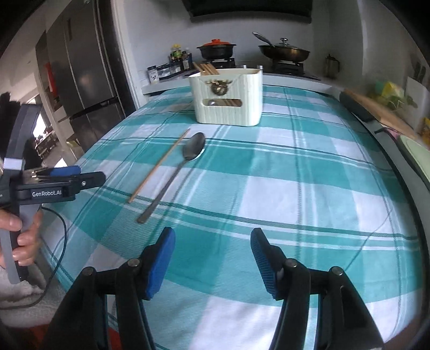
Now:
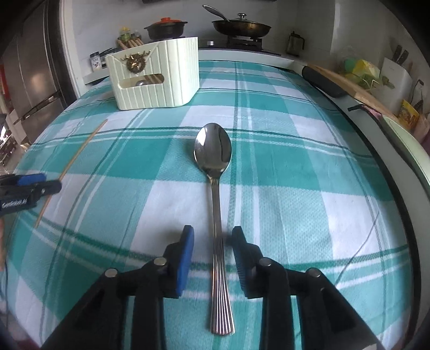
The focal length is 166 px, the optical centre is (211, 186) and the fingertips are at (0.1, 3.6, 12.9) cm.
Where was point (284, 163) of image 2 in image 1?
[328, 171]
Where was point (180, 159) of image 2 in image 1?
[263, 164]
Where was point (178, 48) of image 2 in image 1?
[253, 81]
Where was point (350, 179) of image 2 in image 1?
[372, 184]
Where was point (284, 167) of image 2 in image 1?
[328, 174]
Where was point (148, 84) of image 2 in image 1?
[228, 105]
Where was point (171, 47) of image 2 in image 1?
[249, 80]
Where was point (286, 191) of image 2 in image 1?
[330, 188]
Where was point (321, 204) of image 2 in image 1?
[352, 197]
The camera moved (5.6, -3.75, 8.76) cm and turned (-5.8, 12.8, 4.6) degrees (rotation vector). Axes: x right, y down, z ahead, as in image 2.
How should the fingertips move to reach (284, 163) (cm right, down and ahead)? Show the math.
In image 1: (328, 171)
Lens distortion: too large to triangulate
Depth ≈ 17.7 cm
Right of the camera ≈ 8.4 cm
Down from the camera ≈ -2.6 cm
From the fingertips = (right, down, depth) - fingertips = (8.4, -2.6, 17.7) - (0.1, 3.6, 12.9) = (8.3, -6.2, 4.8) cm
If I closed now, would that point be between the fingertips? no
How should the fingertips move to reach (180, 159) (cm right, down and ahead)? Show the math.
In image 1: (263, 164)
Lens distortion: too large to triangulate
Depth ≈ 18.2 cm
Right of the camera = (x - centre x) × depth / focal length = (180 - 211) × 18.2 / 166 = -3.4 cm
Down from the camera = (y - centre y) × depth / focal length = (159 - 186) × 18.2 / 166 = -3.0 cm
From the fingertips = (right, down, depth) - fingertips = (-3.4, -3.0, 18.2) - (0.1, 3.6, 12.9) = (-3.5, -6.6, 5.3) cm
If I closed now, would that point be between the fingertips? no
